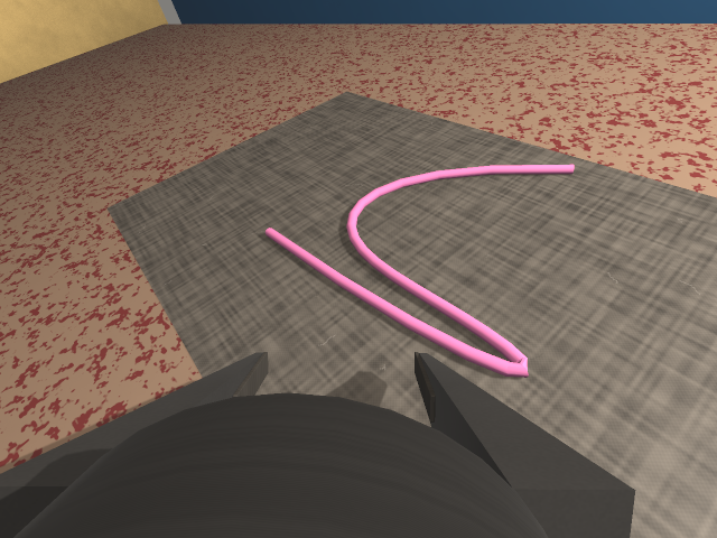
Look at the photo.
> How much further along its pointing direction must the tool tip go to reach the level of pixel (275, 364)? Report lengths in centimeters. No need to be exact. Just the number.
3
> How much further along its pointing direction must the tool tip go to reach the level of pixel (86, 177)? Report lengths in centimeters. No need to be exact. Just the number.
24
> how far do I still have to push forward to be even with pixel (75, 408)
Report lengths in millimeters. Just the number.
25
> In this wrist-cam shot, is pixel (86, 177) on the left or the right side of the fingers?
left
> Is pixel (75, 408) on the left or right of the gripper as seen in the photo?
left
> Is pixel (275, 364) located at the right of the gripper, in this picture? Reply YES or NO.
NO.
